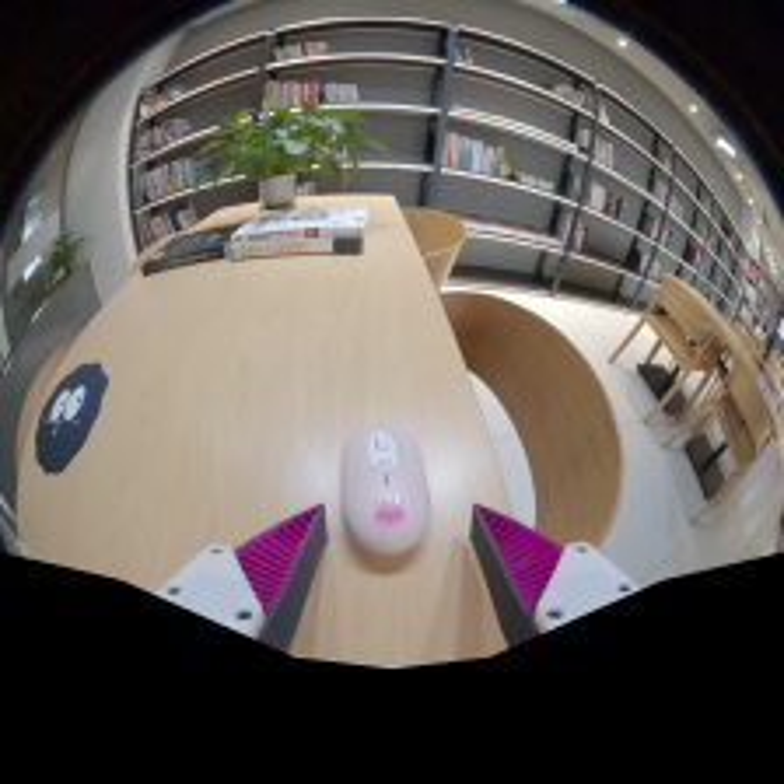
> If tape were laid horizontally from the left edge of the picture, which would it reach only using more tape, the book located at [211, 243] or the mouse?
the mouse
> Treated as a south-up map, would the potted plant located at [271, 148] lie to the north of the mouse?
no
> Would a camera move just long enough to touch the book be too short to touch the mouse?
no
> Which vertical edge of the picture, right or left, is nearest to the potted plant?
left
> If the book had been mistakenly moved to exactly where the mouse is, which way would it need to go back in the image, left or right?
left
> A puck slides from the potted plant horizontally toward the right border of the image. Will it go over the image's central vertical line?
yes
